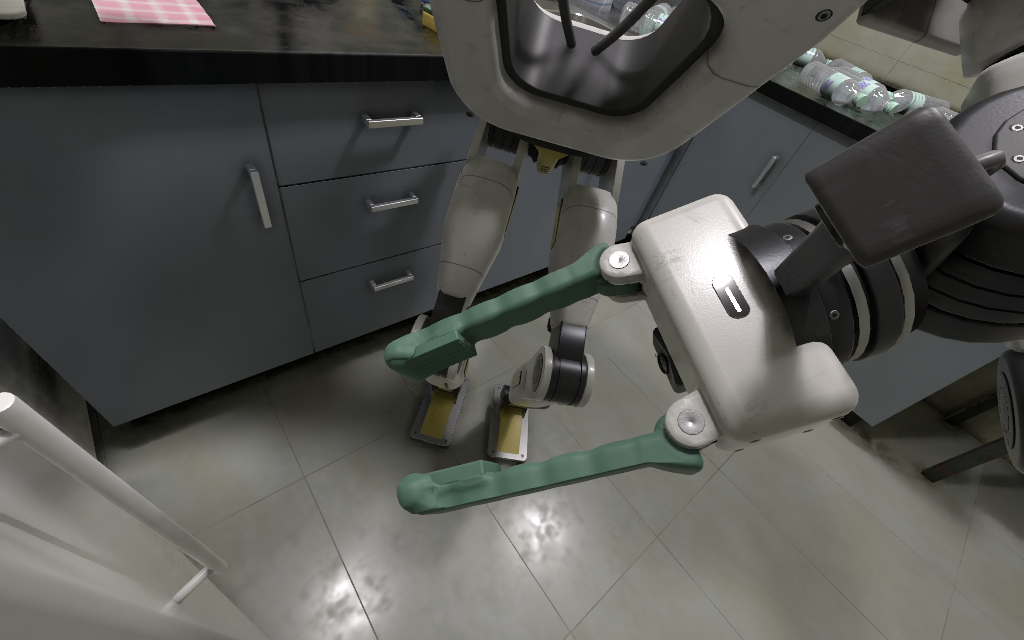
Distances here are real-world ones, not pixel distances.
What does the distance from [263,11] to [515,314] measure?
2.516ft

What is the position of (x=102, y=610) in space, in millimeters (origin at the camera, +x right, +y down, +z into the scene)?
(-252, 178, 248)

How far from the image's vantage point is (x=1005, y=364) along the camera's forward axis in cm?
32.9

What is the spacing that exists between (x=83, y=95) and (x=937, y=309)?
80.1 cm

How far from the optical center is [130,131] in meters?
0.530

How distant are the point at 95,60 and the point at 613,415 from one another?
1259mm

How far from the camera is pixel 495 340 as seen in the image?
4.409 feet

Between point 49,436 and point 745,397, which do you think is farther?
point 49,436

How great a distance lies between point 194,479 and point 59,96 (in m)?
0.759

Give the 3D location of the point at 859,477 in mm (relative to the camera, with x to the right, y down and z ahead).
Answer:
(1118, 507, 1299)

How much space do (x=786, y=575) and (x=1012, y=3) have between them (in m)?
1.202

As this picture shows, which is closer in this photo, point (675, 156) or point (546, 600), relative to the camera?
point (546, 600)

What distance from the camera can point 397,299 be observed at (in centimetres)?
109.3

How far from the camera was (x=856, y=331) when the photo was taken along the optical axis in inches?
5.60

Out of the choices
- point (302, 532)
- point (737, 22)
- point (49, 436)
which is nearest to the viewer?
point (49, 436)

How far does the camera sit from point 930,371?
3.819 feet

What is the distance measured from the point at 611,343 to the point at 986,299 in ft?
4.345

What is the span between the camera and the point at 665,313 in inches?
6.56

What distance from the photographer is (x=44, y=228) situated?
544mm

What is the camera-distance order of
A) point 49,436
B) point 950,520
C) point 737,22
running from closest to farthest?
point 49,436
point 737,22
point 950,520

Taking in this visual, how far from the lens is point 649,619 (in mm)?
902

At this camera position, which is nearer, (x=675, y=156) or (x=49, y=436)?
(x=49, y=436)

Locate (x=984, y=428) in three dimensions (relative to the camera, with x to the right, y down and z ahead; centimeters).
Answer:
(177.5, 40.8, 151.6)
